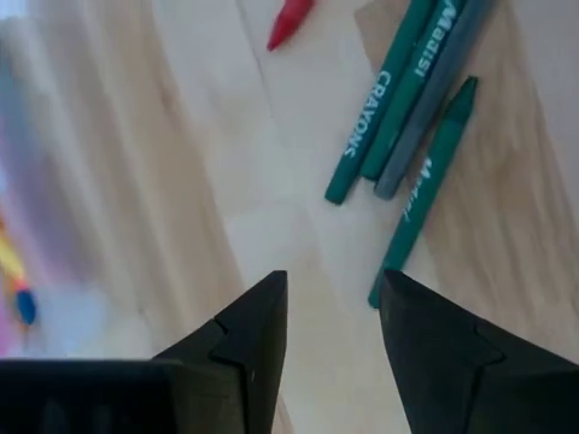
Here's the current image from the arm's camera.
Suppose two copies of the green crayon at (450, 128) slid sideways at the same speed in opposite directions. Which way, right or left, is the one that exits the photo first going?
Answer:
Right.
If sunlight bounced off a mirror at the red crayon at (287, 19) and landed on the green crayon at (450, 128), which way in the frame would the reflected light travel, left or right?
Answer:
Right.
